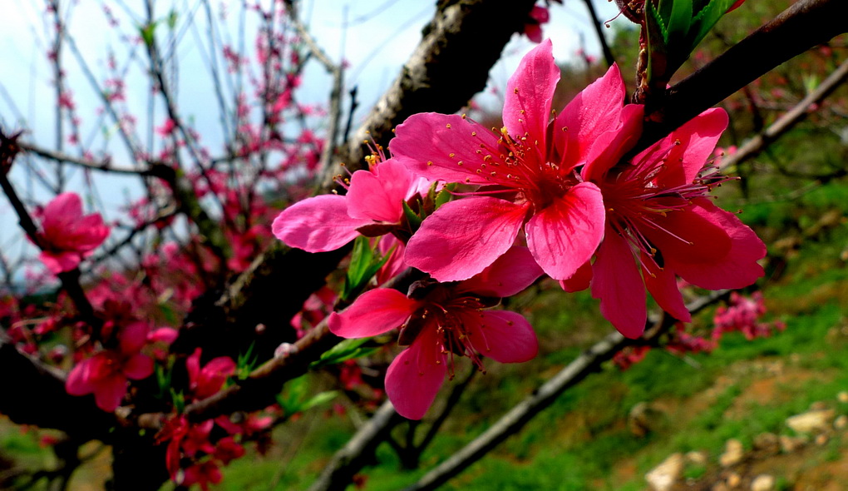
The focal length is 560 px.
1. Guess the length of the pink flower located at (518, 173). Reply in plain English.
Taking its longest dimension, the pink flower located at (518, 173) measures about 4.6 cm.
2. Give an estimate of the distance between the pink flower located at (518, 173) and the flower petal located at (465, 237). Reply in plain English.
The pink flower located at (518, 173) and the flower petal located at (465, 237) sit about 1.7 cm from each other.
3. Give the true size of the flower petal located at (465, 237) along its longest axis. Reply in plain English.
The object referred to as the flower petal located at (465, 237) is roughly 2.1 cm long.
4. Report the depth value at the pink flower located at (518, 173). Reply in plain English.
The distance between the lens and the pink flower located at (518, 173) is 9.8 cm.
